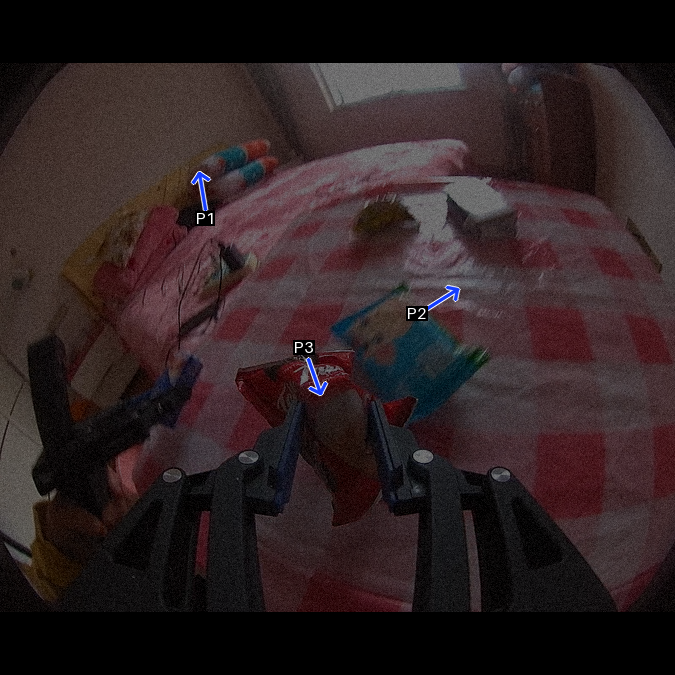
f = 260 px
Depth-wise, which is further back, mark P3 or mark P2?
Mark P2.
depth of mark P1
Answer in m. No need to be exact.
1.50 m.
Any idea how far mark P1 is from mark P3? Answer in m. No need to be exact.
2.23 m.
